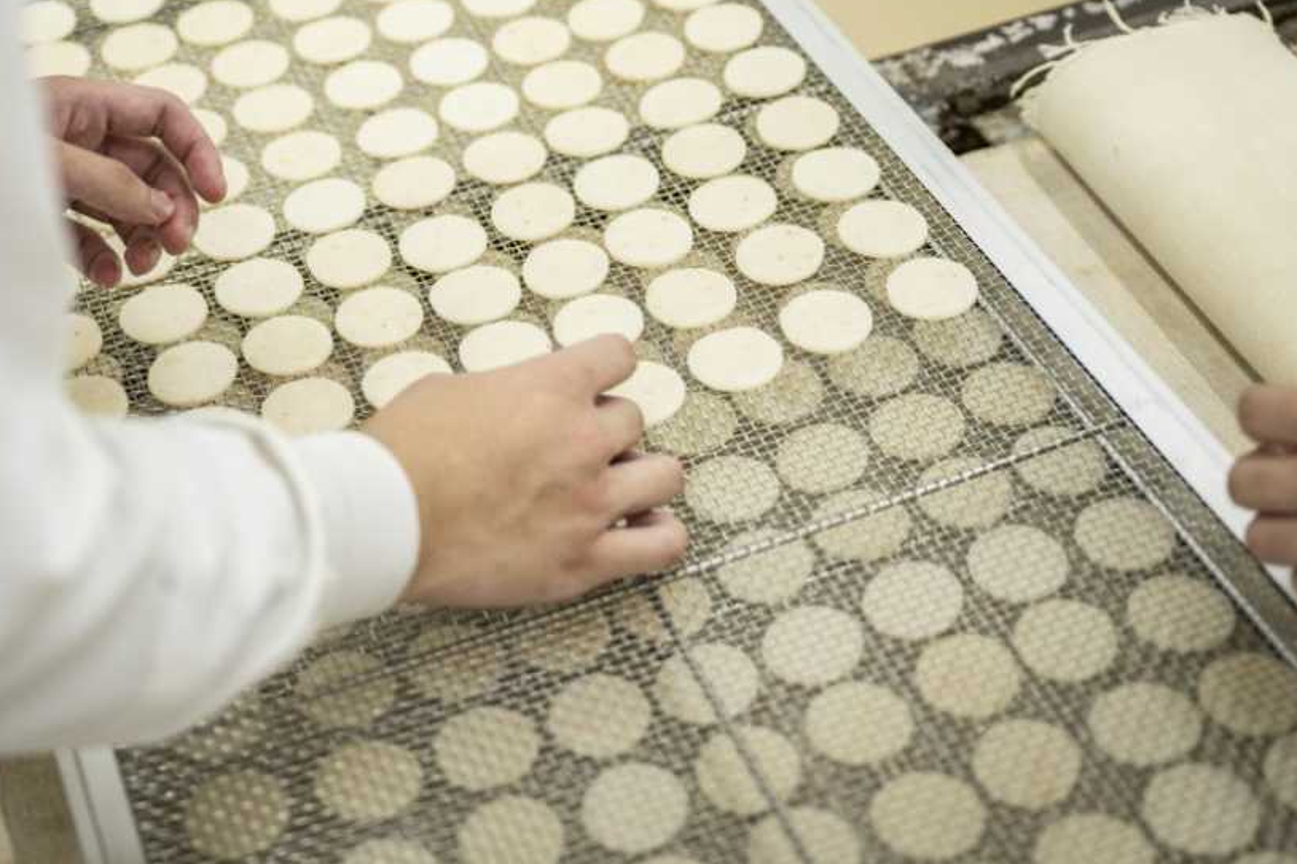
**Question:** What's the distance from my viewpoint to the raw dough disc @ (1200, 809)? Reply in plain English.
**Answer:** The distance between the lens and the raw dough disc @ (1200, 809) is 915 mm.

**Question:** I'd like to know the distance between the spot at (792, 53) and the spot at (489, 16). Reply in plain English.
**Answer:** distance from the spot at (792, 53) to the spot at (489, 16) is roughly 169 mm

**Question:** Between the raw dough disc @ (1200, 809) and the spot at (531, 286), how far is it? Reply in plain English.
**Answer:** Taking depth into account, the spot at (531, 286) and the raw dough disc @ (1200, 809) are 387 mm apart.

